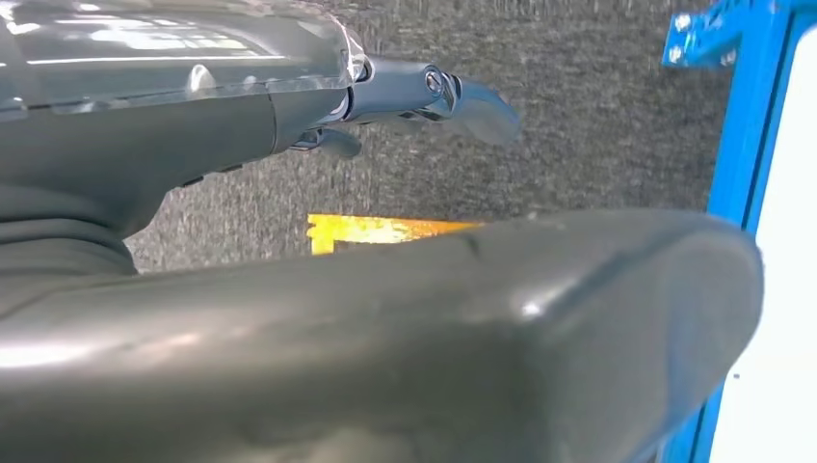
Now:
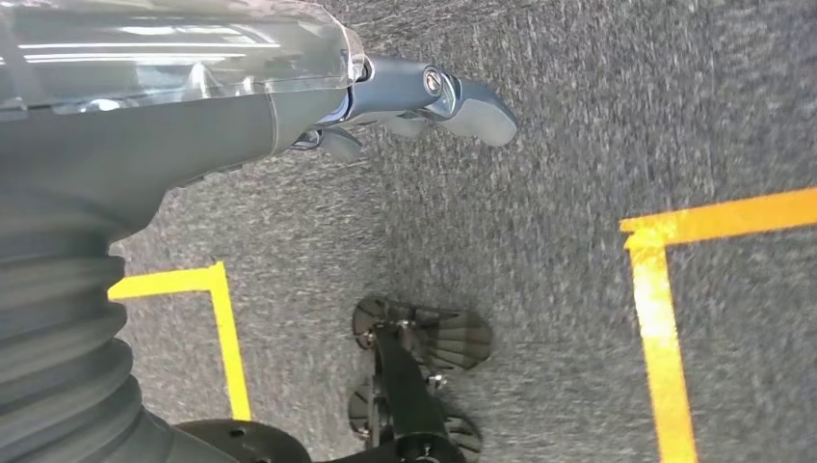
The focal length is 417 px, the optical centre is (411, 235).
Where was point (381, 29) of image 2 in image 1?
out of view
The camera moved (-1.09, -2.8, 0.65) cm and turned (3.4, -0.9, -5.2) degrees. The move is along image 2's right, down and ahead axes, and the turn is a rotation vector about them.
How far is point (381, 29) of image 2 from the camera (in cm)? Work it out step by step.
Same point in image 1: out of view, so can't triangulate
Depth by eye ≈ 50.9 cm
